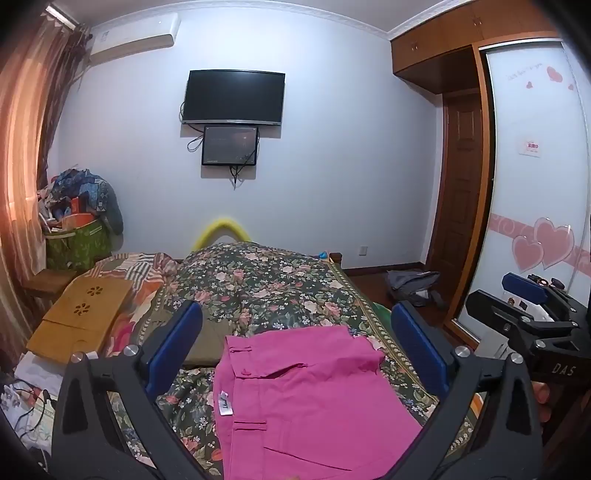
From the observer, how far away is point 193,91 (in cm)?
127.0

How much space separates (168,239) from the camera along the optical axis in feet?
5.237

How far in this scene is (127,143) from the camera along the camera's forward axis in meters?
1.285

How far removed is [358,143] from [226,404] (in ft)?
6.498

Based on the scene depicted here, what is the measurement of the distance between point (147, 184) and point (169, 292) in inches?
45.54

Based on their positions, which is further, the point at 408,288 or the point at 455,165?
the point at 455,165

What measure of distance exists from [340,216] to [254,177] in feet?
2.644

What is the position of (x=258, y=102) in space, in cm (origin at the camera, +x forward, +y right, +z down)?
(142.6, -27.6, -99.0)

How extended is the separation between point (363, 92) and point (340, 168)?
2.543ft

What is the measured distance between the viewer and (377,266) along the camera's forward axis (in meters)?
2.248

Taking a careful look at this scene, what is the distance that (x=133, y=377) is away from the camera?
5.4cm

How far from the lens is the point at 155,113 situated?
128.9 centimetres

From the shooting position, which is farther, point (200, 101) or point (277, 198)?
point (277, 198)

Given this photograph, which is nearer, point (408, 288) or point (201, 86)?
point (201, 86)

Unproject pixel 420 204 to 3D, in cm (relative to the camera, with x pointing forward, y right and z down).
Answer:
(217.4, 133.0, -37.2)

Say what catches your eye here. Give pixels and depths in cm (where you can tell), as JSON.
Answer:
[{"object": "wooden lap tray", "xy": [81, 314]}, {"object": "floral bedspread", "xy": [266, 281], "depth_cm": 81.1}, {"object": "wardrobe", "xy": [536, 185]}]

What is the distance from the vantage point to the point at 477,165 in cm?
154.6

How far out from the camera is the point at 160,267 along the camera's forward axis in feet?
3.315
